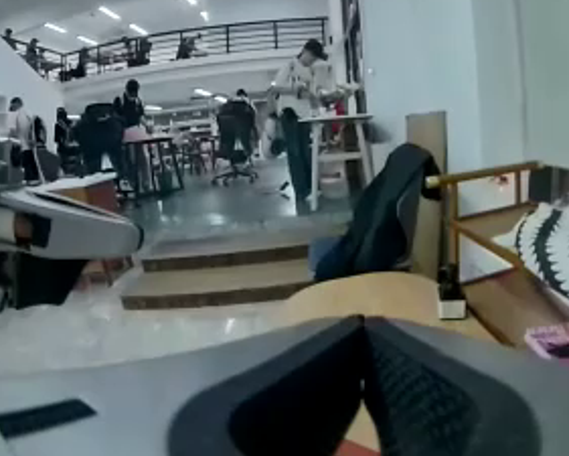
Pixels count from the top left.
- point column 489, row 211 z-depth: 746mm
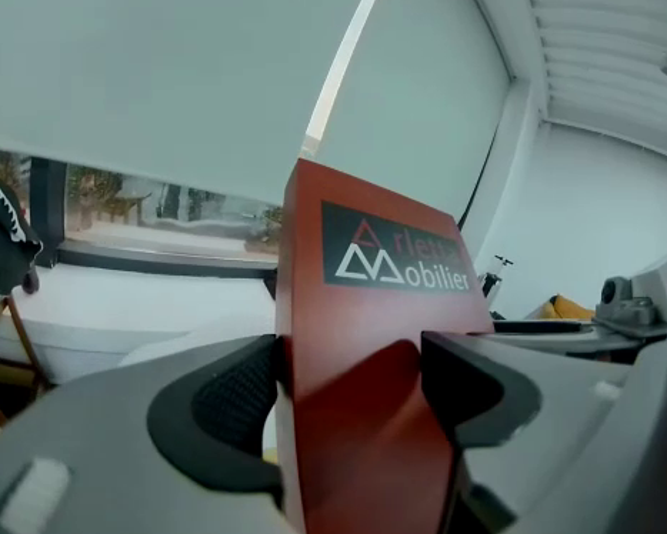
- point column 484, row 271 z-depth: 2294mm
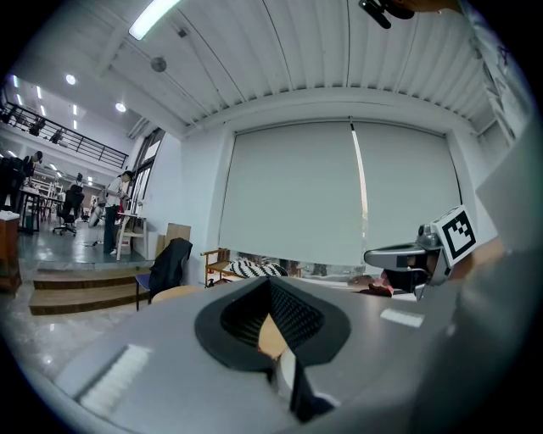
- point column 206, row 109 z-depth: 1674mm
